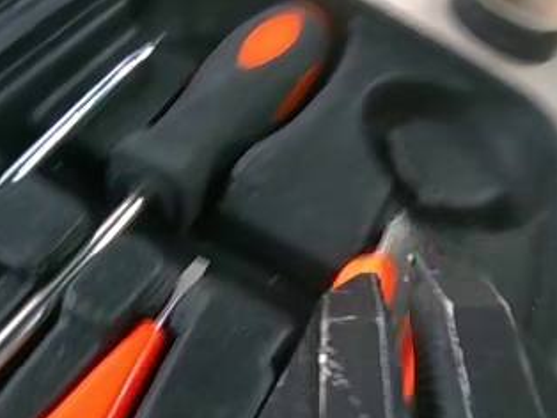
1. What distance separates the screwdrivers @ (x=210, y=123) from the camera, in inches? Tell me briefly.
Seen from the camera, the screwdrivers @ (x=210, y=123) lies at a depth of 6.5in.
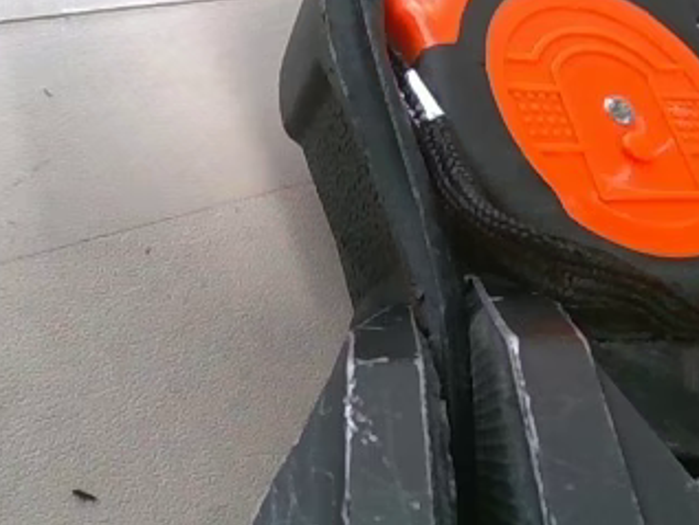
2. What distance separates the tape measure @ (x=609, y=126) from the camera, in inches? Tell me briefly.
Seen from the camera, the tape measure @ (x=609, y=126) lies at a depth of 3.7in.
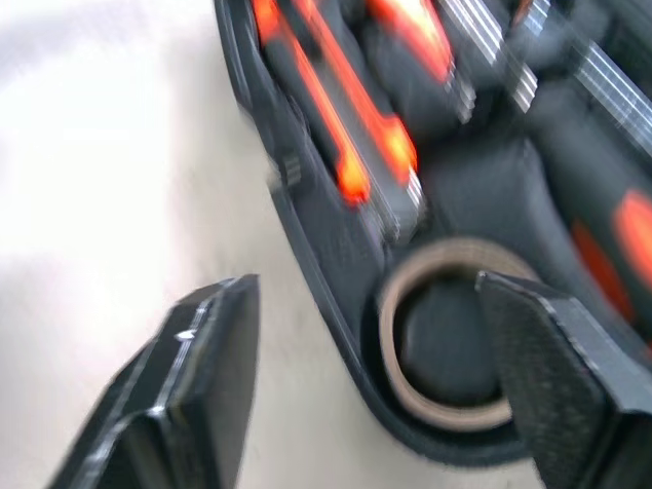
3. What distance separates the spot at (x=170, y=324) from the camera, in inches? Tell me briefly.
Seen from the camera, the spot at (x=170, y=324) lies at a depth of 2.8in.
